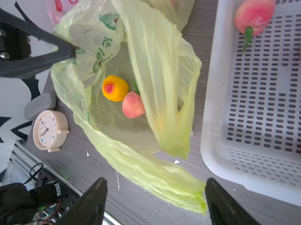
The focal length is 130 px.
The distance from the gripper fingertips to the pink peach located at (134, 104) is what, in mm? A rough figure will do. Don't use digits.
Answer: two hundred nine millimetres
